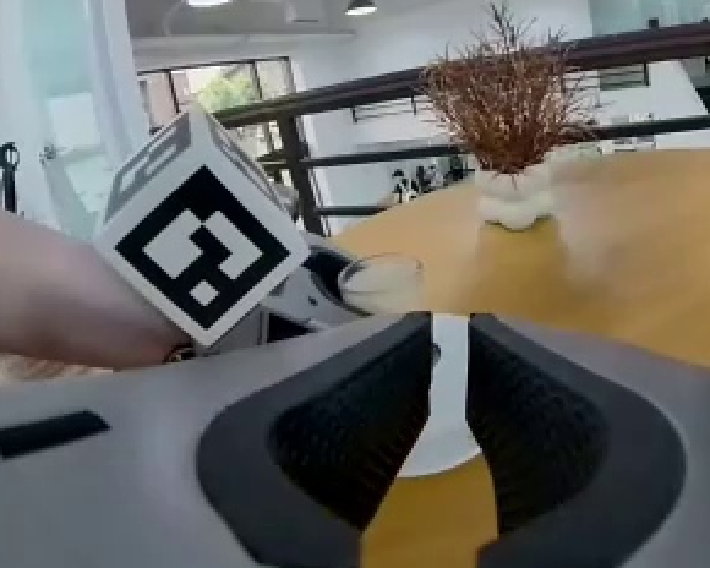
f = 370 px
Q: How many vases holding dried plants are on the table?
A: Just one
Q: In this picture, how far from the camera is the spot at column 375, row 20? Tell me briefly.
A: 17.5 feet.
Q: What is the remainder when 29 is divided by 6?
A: The remainder is 5, because 6 times 4 is 24 and 29 minus 24 is 5.
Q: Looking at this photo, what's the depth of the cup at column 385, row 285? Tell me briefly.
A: 0.8 feet or so.
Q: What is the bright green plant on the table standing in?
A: The plant is reddish-brown, not green; it's in a white vase
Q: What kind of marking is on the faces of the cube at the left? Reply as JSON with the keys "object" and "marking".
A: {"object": "cube", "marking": "black and white square marker pattern"}
